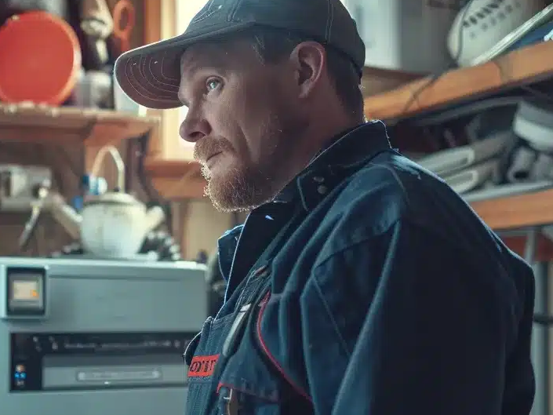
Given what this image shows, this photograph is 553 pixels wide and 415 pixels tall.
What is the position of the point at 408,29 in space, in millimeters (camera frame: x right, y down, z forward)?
(337, -461, 2809)

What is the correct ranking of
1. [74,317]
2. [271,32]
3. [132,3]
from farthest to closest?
[132,3]
[74,317]
[271,32]

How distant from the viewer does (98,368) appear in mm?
2388

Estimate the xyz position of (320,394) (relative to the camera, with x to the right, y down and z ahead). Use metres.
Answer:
(0.04, 0.17, 0.98)

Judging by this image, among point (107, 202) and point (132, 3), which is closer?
point (107, 202)

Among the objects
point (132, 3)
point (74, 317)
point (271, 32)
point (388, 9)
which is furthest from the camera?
point (132, 3)

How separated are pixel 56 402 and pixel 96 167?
782 mm

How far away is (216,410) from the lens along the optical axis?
110cm

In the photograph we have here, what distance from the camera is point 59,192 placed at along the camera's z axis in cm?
316

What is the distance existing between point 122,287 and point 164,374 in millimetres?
226

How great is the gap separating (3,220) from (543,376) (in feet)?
5.24

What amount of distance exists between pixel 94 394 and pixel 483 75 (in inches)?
44.9

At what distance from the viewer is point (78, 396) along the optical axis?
233cm

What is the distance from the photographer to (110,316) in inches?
95.4

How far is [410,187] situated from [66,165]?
2314 millimetres

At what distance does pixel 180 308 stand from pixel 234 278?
1.24m

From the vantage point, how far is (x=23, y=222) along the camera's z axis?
3.09 metres

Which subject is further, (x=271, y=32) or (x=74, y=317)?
(x=74, y=317)

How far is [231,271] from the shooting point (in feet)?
4.30

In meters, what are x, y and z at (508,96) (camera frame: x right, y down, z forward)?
(0.56, -0.27, 2.68)

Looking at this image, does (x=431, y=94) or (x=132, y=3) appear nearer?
(x=431, y=94)

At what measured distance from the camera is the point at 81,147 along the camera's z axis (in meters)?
3.19

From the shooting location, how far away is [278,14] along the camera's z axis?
1279mm
